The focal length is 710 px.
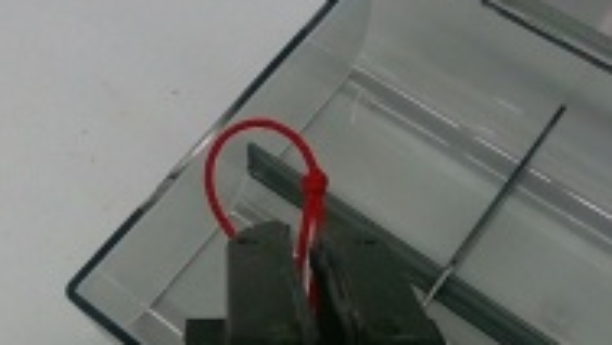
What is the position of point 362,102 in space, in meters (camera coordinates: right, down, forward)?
(0.017, -0.021, 0.221)

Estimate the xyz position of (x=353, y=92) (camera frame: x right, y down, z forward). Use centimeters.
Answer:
(1.4, -2.4, 22.2)

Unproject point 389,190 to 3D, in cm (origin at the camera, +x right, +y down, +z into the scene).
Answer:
(2.3, 0.6, 20.7)

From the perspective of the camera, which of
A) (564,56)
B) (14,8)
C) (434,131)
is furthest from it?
(14,8)

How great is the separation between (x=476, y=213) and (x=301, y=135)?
0.055m

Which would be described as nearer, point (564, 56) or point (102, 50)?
point (564, 56)

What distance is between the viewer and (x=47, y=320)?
18.6 cm

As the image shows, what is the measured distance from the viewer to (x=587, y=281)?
19.6 centimetres

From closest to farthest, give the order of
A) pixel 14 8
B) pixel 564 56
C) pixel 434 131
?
pixel 564 56, pixel 434 131, pixel 14 8

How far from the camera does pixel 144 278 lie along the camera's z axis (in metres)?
0.173

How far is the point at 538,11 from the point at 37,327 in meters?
0.153

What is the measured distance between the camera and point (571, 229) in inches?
8.01

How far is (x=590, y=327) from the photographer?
0.190m

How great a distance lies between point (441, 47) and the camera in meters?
0.216

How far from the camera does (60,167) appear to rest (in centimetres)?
20.9

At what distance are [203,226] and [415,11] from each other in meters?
0.084

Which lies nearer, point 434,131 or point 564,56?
point 564,56

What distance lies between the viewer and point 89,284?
14.8 centimetres

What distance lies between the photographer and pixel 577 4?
0.803ft

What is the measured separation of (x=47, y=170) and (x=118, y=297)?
0.061 metres

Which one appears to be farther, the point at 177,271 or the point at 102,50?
the point at 102,50

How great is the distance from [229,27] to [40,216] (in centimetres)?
8.7

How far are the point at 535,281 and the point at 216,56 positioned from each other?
0.118 meters
